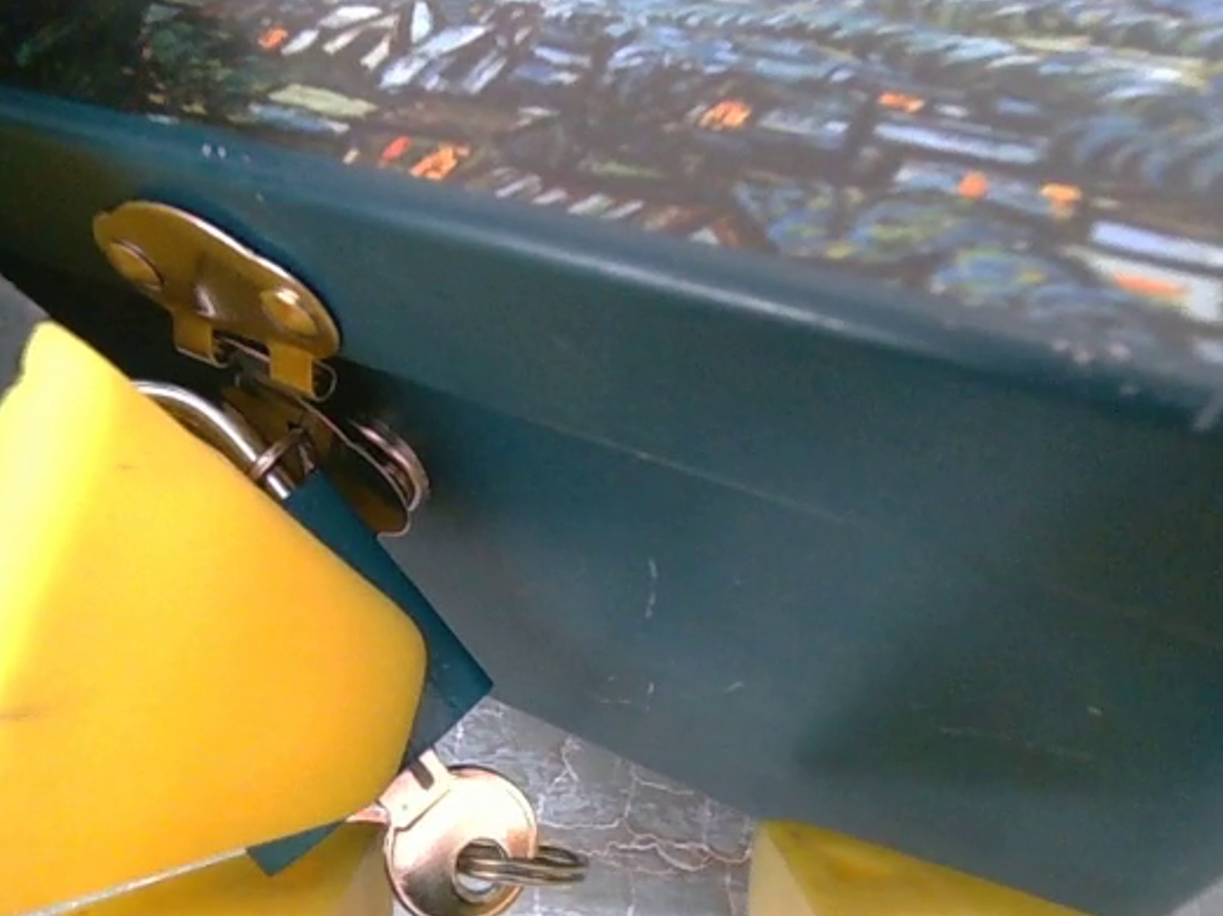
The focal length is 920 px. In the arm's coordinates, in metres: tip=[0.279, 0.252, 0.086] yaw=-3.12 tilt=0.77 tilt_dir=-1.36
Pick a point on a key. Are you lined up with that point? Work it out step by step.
Key: at (451, 839)
Where the gripper would land if it went straight down: (575, 863)
Gap right in the picture ≈ -0.010 m
Gap up in the picture ≈ 0.002 m
Picture right, in the arm's axes = (cos(yaw), sin(yaw)) = (cos(-3.12), sin(-3.12)) = (-1.000, -0.022)
Picture up, in the arm's axes = (-sin(yaw), cos(yaw)) = (0.022, -1.000)
Move = gap right * picture right + gap up * picture up = -0.010 * (-1.000, -0.022) + 0.002 * (0.022, -1.000) = (0.010, -0.002) m
Target = tip + move = (0.279, 0.252) + (0.010, -0.002) = (0.289, 0.250) m
Distance to move = sqrt(0.010^2 + (-0.002)^2) = 0.010 m
Lined up (within 0.02 m)? 0.010 < 0.02, so yes
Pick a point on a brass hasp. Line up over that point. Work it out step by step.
Brass hasp: at (214, 282)
Where the gripper would land if it went straight down: (575, 863)
Gap right in the picture ≈ -0.021 m
Gap up in the picture ≈ 0.044 m
Picture right, in the arm's axes = (cos(yaw), sin(yaw)) = (cos(-3.12), sin(-3.12)) = (-1.000, -0.022)
Picture up, in the arm's axes = (-sin(yaw), cos(yaw)) = (0.022, -1.000)
Move = gap right * picture right + gap up * picture up = -0.021 * (-1.000, -0.022) + 0.044 * (0.022, -1.000) = (0.022, -0.044) m
Target = tip + move = (0.279, 0.252) + (0.022, -0.044) = (0.301, 0.208) m
Distance to move = sqrt(0.022^2 + (-0.044)^2) = 0.049 m
Lined up before the move (within 0.02 m)? 0.049 >= 0.02, so no
